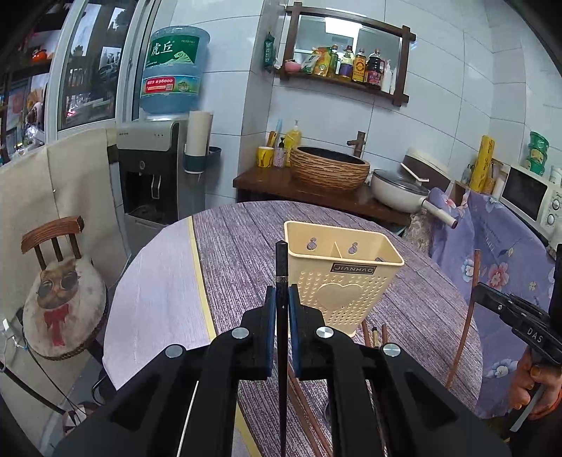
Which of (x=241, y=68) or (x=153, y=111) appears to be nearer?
(x=153, y=111)

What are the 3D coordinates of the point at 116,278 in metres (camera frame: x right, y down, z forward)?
(-0.823, 0.212, 0.823)

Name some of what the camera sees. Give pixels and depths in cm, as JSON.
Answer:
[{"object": "black chopstick", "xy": [281, 267], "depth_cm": 11.5}]

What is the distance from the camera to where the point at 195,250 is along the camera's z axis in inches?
16.62

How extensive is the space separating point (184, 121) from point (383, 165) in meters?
1.085

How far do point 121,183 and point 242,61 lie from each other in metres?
0.736

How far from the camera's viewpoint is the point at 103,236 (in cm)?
70.4

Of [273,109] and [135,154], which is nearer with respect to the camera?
[135,154]

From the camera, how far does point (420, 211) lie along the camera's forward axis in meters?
0.807

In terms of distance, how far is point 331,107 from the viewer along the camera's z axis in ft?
3.441

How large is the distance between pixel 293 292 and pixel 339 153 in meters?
1.145

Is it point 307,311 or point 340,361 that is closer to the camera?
point 340,361

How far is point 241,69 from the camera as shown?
0.692 metres

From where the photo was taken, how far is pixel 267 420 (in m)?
0.180

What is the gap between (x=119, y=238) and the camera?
816 mm

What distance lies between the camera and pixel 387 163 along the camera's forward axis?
3.727 ft

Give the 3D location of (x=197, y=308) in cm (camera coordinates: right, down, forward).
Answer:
(-13.1, 11.3, 30.6)

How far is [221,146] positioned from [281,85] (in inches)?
22.13
